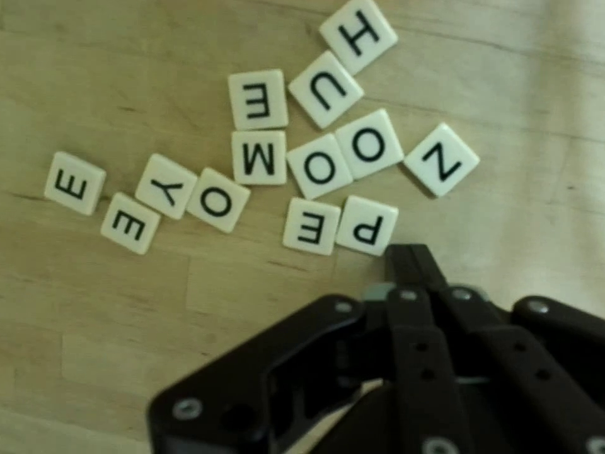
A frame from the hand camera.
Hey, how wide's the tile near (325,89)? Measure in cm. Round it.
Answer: 2
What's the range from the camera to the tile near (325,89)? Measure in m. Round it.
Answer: 0.15
